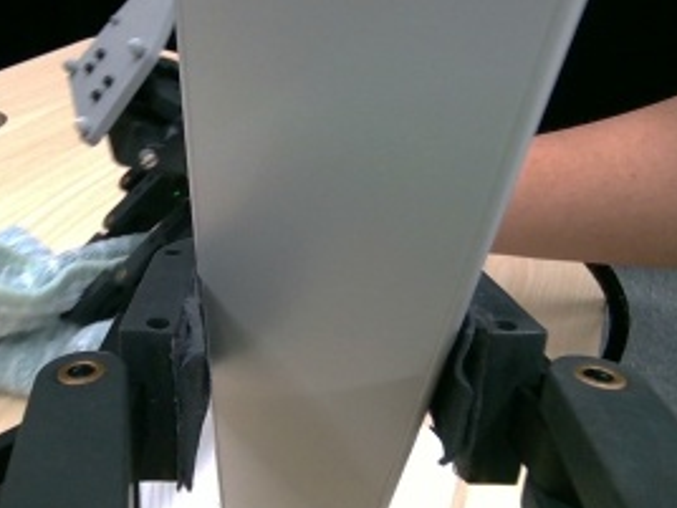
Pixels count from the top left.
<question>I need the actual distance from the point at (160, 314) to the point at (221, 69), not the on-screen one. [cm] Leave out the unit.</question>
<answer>3.6</answer>
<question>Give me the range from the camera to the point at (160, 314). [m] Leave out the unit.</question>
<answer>0.077</answer>
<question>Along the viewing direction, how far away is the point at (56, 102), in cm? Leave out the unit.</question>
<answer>49.8</answer>
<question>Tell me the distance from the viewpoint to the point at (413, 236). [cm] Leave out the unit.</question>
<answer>7.3</answer>
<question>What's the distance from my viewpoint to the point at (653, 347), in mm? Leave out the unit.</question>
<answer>1322</answer>
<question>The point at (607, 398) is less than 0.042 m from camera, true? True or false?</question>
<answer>False</answer>
